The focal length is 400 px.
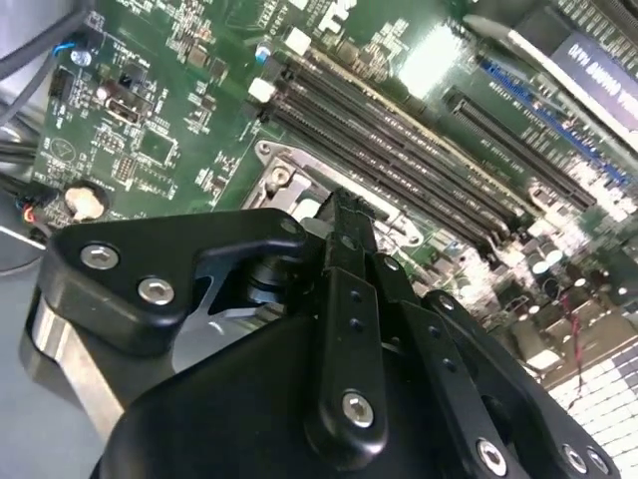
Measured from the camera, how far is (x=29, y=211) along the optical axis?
196 millimetres

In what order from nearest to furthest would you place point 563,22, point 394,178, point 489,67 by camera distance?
point 563,22 → point 489,67 → point 394,178

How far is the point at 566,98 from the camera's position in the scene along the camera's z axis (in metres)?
0.10

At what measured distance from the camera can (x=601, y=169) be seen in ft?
0.61

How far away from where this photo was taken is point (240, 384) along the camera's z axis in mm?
65

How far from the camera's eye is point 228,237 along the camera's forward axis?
0.09 m

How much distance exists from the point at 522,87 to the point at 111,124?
18.4cm

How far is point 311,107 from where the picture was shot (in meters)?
0.17

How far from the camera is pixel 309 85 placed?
6.67 inches

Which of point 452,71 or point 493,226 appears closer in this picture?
point 452,71

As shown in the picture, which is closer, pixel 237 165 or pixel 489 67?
pixel 489 67

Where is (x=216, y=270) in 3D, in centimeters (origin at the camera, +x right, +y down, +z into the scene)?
(-2.3, 0.8, 9.1)

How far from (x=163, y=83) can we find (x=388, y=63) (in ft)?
0.33

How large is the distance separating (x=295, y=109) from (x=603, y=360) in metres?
0.21

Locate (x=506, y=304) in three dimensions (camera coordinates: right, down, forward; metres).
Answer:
(0.112, 0.040, 0.232)

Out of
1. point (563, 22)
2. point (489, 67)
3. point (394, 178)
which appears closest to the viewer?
point (563, 22)

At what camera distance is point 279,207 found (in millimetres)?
201

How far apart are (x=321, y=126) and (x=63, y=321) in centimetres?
13.9

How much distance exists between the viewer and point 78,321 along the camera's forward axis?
0.07 metres

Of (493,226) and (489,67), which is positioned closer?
(489,67)

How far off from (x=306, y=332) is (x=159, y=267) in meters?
0.03

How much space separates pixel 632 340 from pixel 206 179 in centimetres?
23.7

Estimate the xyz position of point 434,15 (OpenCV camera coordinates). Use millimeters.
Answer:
(46, -88, 155)
